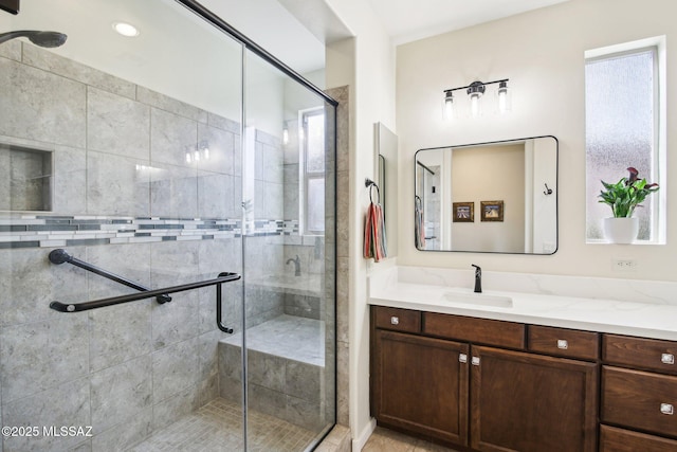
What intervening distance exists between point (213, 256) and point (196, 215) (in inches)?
9.7

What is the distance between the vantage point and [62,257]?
1.38 metres

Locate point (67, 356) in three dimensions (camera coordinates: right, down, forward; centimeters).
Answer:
(-118, 57, 141)

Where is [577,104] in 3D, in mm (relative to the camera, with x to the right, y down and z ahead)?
(1570, -801, 2133)

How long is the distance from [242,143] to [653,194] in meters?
2.51

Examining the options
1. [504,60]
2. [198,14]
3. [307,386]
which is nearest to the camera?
[198,14]

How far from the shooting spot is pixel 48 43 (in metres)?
1.30

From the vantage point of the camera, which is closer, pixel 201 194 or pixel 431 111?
pixel 201 194

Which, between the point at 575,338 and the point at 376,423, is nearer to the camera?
the point at 575,338

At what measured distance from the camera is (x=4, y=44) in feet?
3.81

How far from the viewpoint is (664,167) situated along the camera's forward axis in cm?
195

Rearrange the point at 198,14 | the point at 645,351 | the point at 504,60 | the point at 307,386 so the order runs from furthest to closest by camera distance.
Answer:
the point at 504,60 > the point at 307,386 > the point at 645,351 > the point at 198,14

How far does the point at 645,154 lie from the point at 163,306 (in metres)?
3.02

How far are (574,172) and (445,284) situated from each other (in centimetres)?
114

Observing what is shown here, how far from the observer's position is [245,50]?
5.03 feet

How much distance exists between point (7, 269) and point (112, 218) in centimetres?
42

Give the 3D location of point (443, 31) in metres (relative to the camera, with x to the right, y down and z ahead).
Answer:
(0.80, -1.49, 2.47)

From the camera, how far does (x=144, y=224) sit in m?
1.62

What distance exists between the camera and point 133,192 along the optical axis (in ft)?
5.19

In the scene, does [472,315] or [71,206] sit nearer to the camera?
[71,206]

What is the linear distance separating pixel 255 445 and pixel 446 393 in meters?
1.10

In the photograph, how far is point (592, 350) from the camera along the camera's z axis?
1591 millimetres

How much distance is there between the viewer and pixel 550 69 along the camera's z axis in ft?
7.20
